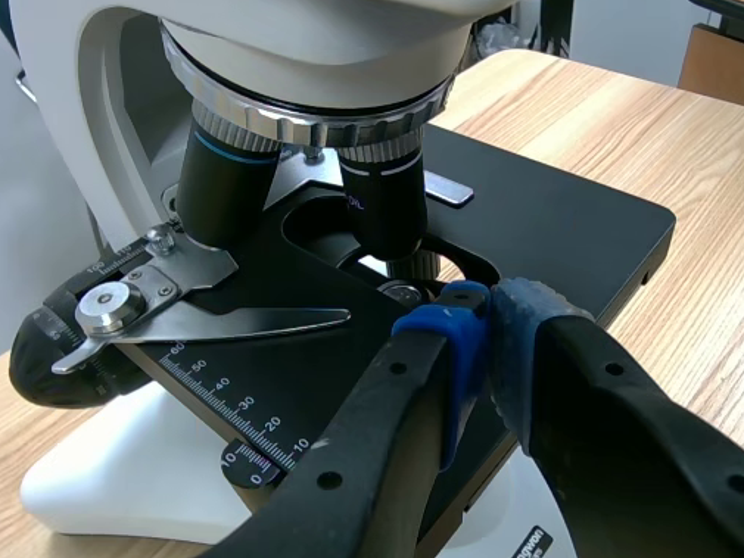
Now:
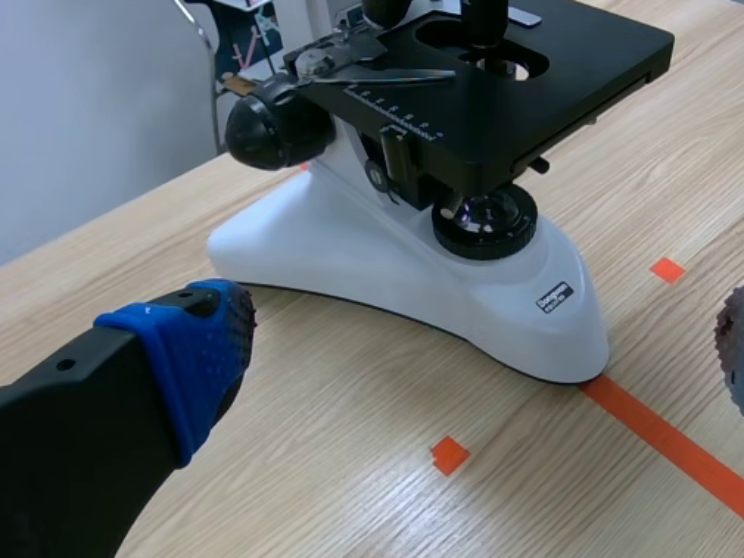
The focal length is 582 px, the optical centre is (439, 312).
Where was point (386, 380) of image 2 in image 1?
out of view
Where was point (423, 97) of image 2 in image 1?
[293, 373]
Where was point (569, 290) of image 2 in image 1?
[546, 539]
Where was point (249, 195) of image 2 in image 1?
hidden
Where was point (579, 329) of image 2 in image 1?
out of view
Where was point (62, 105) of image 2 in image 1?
out of view
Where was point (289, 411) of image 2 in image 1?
out of view
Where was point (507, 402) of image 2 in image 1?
out of view
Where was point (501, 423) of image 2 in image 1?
out of view
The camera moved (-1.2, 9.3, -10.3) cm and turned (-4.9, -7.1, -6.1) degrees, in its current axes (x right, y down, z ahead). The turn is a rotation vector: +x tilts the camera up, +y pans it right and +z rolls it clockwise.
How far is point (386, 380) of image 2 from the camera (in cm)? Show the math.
Same point in image 1: out of view, so can't triangulate
Estimated depth ≈ 37.8 cm
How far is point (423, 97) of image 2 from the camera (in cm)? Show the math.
Same point in image 1: (293, 373)
Lens distortion: small
Without the rotation = (293, 373) rotated by (4.9, 7.1, 6.1) degrees = (365, 311)
Shift in y = 311 − 97 = 214 px
Pixels from centre = 311 − 312 = -1 px
Depth = (focal length × move down − pixels from centre × move ahead) ÷ shift = (582 × 9.3 − (-1) × (-10.3)) ÷ 214 = (5412.6 − 10.3) ÷ 214 = 5402.3 ÷ 214 = 25.2 cm
